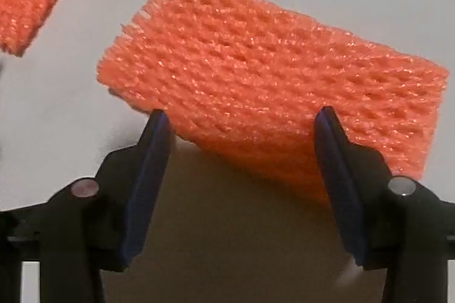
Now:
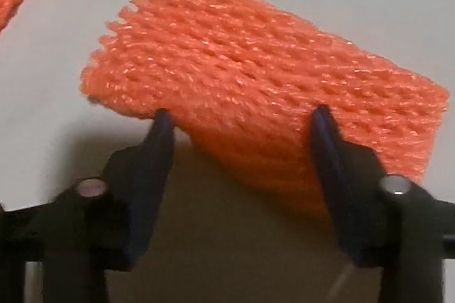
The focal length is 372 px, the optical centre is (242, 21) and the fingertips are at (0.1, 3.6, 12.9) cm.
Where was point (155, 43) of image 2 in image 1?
[165, 47]
